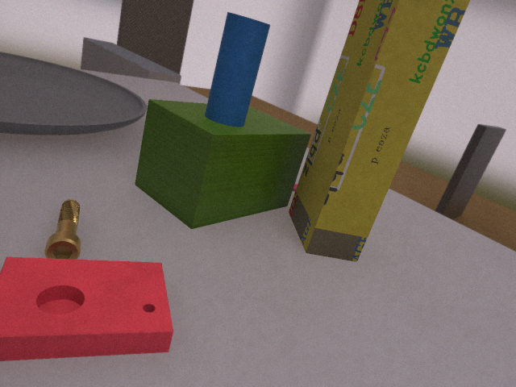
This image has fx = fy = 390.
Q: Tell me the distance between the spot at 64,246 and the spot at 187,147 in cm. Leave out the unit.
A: 9.5
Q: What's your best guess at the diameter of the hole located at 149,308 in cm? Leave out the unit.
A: 0.5
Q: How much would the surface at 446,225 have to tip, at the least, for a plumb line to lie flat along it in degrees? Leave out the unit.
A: 90
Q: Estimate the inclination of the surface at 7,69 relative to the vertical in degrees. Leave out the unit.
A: 71
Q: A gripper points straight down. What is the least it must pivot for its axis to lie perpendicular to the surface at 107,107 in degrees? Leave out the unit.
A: 14
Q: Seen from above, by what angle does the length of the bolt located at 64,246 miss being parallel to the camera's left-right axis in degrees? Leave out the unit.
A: 71
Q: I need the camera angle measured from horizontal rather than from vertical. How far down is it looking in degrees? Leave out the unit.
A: 21
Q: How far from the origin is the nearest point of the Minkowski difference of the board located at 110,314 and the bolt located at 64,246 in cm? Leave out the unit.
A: 1.0
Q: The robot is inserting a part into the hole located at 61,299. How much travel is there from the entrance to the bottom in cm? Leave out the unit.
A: 0.8
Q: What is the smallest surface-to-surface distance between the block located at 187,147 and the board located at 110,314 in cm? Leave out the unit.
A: 6.1
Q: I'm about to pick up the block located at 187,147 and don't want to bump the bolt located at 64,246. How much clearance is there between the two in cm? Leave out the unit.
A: 5.9
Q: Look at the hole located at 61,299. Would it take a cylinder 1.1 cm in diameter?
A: Yes
